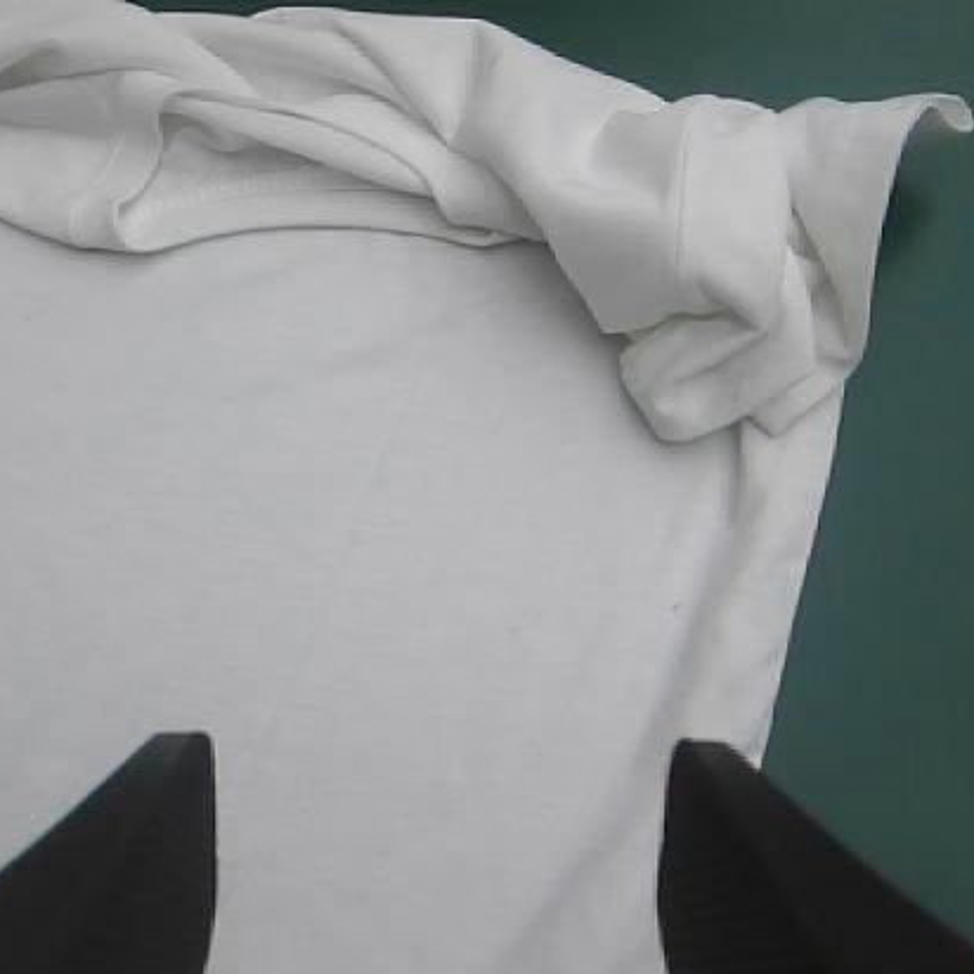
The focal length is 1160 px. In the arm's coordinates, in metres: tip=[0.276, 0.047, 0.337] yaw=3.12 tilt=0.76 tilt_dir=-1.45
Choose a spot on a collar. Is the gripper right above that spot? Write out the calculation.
Collar: at (265, 199)
Where the gripper would land: (531, 938)
Gap right in the picture: about -0.103 m
Gap up in the picture: about 0.283 m
Picture right, in the arm's axes = (cos(yaw), sin(yaw)) = (cos(3.12), sin(3.12)) = (-1.000, 0.022)
Picture up, in the arm's axes = (-sin(yaw), cos(yaw)) = (-0.022, -1.000)
Move = gap right * picture right + gap up * picture up = -0.103 * (-1.000, 0.022) + 0.283 * (-0.022, -1.000) = (0.097, -0.285) m
Goal = tip + move = (0.276, 0.047) + (0.097, -0.285) = (0.373, -0.238) m
Length of the move = sqrt(0.097^2 + (-0.285)^2) = 0.301 m
Lined up (within 0.02 m)? 0.301 >= 0.02, so no
